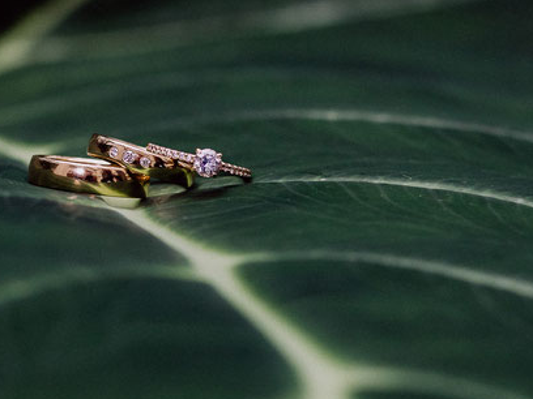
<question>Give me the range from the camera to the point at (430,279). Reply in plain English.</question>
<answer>That's 20.7cm.</answer>
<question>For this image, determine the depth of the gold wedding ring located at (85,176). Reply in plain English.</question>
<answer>It's 25.6cm away.</answer>
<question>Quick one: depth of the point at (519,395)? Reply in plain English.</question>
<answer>Estimated at 17.8cm.</answer>
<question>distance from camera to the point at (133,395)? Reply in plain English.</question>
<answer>17.9cm, roughly.</answer>
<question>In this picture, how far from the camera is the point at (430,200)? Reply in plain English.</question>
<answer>24.7cm or so.</answer>
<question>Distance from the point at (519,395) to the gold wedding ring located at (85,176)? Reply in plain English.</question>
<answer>Estimated: 9.9cm.</answer>
